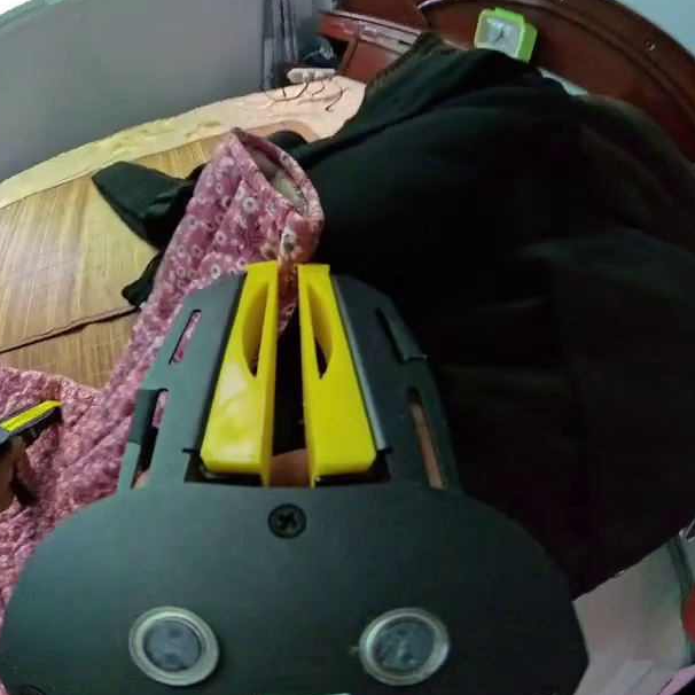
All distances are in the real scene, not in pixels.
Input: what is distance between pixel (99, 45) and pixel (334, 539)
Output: Around 195.2 centimeters
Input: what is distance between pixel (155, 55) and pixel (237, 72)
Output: Around 49.9 centimeters
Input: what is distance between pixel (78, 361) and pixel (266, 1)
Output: Around 199.4 centimeters
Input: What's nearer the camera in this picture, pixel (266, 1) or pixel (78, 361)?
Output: Pixel (78, 361)
